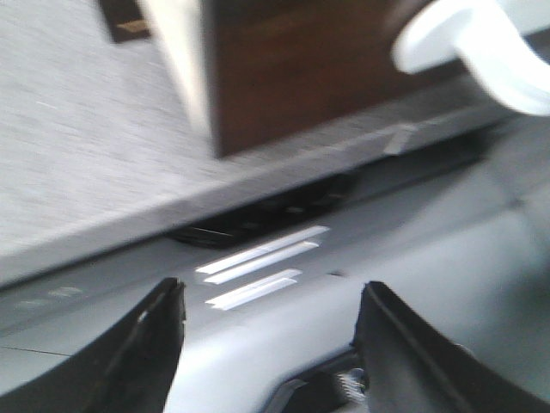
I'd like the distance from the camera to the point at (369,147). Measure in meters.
0.288 m
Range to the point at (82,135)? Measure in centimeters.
26.1 cm
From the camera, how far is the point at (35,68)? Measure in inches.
10.8 in
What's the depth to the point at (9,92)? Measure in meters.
0.267 m
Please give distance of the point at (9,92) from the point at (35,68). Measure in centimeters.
2.3 cm
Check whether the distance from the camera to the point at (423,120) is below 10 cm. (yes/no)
No
